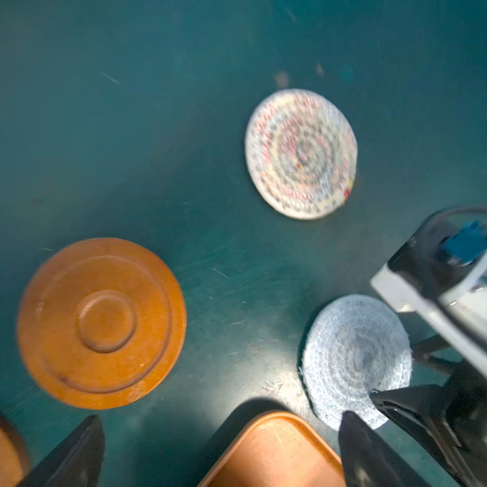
Input: How wide is the wooden coaster at pixel <102, 320> where the fingers would close on it? No need to be exact.
Output: Around 4 in, I'd say.
Input: Could you estimate how far the wooden coaster at pixel <102, 320> is from the camera? No need to be exact.
Output: The depth is 7 in.
